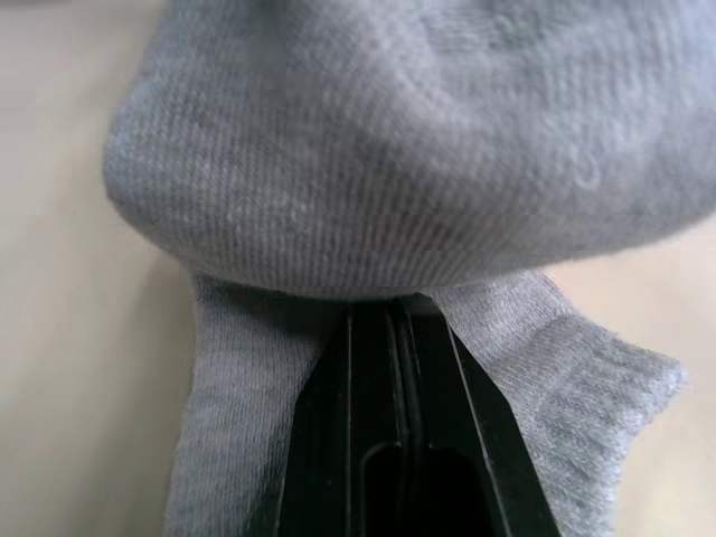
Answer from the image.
What's the distance from my viewpoint to pixel [243, 445] (centimetres)?
Roughly 7.8cm.
Estimate the camera's range to pixel [148, 365]. I need it in centimetres.
Around 9.7cm.
What's the z-distance of pixel [491, 336] from the camera (centimetres)?
Roughly 9.3cm from the viewpoint.
How far does the camera sit from pixel [423, 248] (centimetres)?
I'd estimate 6.0cm.
How far is pixel [592, 414] from where the picture was taken (centimetres)?
Its depth is about 7.7cm.
